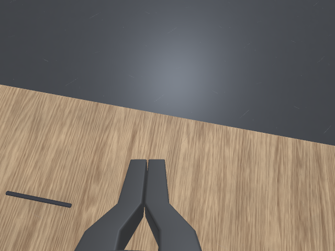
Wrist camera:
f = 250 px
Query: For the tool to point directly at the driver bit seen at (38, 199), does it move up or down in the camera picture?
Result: Down
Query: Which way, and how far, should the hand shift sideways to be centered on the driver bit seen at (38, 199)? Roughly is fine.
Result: 15 cm left
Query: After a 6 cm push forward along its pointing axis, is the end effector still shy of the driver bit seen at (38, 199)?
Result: Yep
